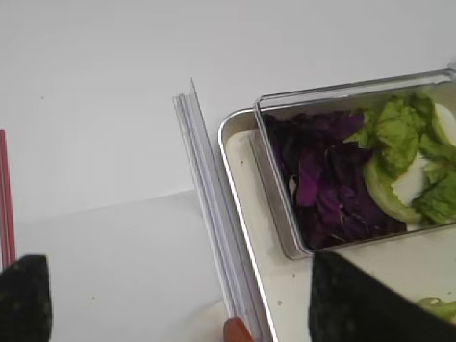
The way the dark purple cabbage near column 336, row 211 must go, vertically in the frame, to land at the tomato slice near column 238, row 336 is down.
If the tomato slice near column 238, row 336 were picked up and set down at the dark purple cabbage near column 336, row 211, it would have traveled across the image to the right.
